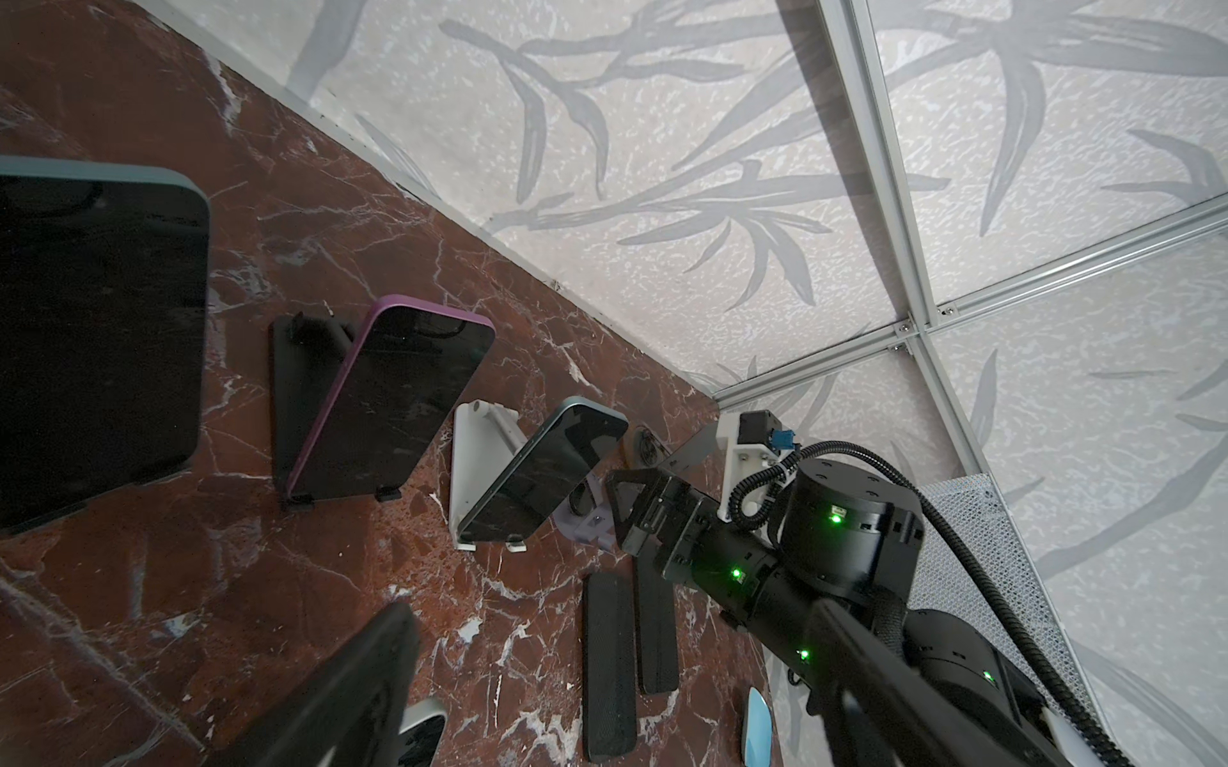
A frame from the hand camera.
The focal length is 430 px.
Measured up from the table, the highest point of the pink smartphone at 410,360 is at 0.15 m.
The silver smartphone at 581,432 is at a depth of 0.31 m.
